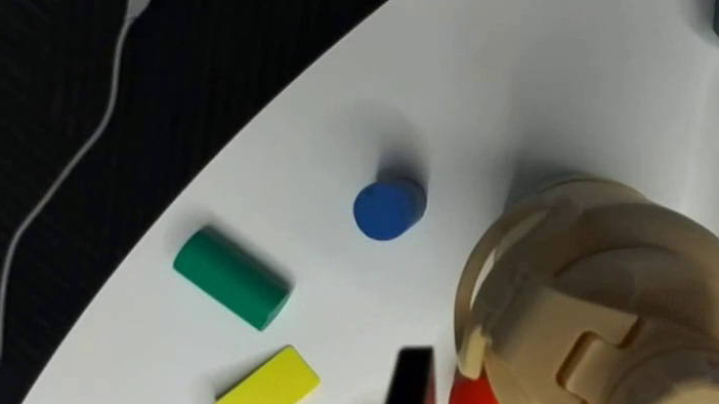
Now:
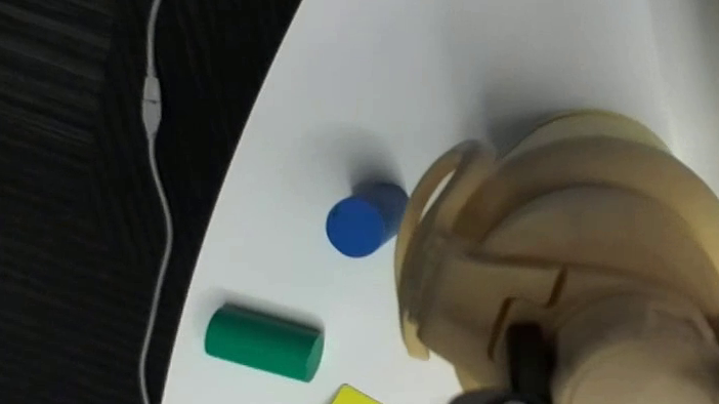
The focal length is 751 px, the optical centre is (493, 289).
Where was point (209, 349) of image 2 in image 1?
[178, 265]
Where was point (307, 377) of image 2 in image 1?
[262, 327]
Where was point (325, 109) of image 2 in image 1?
[383, 89]
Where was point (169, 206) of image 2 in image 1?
[118, 92]
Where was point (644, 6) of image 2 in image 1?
[699, 125]
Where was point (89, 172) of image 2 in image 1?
[48, 25]
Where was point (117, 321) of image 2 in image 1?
[11, 182]
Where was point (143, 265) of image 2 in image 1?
[65, 138]
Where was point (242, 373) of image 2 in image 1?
[199, 300]
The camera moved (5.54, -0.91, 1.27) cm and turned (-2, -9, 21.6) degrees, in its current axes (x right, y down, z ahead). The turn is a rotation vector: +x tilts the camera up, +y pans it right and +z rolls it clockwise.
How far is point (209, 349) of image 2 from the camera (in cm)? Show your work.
In image 1: (178, 265)
Lens distortion: small
Without the rotation = (178, 265) rotated by (2, 9, -21.6) degrees = (314, 332)
Parallax in x = 314 - 209 = 105 px
Pixels from centre = 314 - 493 = -179 px
Depth = (focal length × move right - pixels from centre × move ahead) / parallax = (751 × 5.54 - (-179) × 1.27) / 105 = (4160.54 - (-227.33)) / 105 = 4387.87 / 105 = 41.8 cm
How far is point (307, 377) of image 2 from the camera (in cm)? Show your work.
In image 1: (262, 327)
Lens distortion: small
Without the rotation = (262, 327) rotated by (2, 9, -21.6) degrees = (408, 358)
Parallax in x = 408 - 307 = 101 px
Pixels from centre = 408 - 493 = -85 px
Depth = (focal length × move right - pixels from centre × move ahead) / parallax = (751 × 5.54 - (-85) × 1.27) / 101 = (4160.54 - (-107.95)) / 101 = 4268.49 / 101 = 42.3 cm
